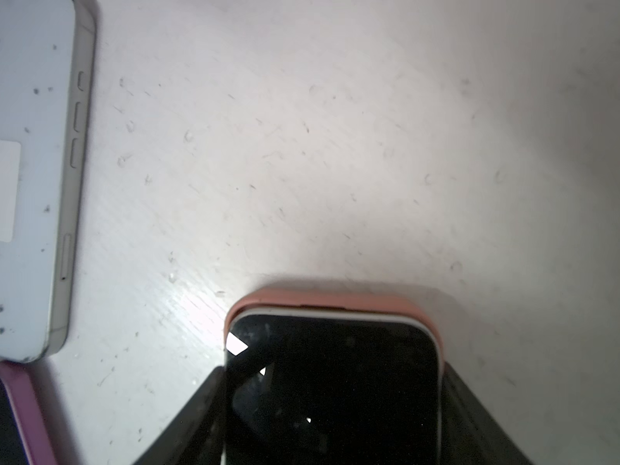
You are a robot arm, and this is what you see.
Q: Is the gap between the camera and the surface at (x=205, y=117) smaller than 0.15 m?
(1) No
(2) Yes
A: (2) Yes
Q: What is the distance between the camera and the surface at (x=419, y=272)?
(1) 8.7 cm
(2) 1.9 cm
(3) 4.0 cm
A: (1) 8.7 cm
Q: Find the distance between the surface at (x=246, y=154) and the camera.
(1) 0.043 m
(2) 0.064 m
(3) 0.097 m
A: (3) 0.097 m
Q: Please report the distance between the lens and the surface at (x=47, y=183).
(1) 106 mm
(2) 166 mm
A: (1) 106 mm
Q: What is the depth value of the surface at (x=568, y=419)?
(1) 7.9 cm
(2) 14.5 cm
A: (1) 7.9 cm
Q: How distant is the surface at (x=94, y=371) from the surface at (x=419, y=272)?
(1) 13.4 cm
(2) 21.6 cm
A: (1) 13.4 cm
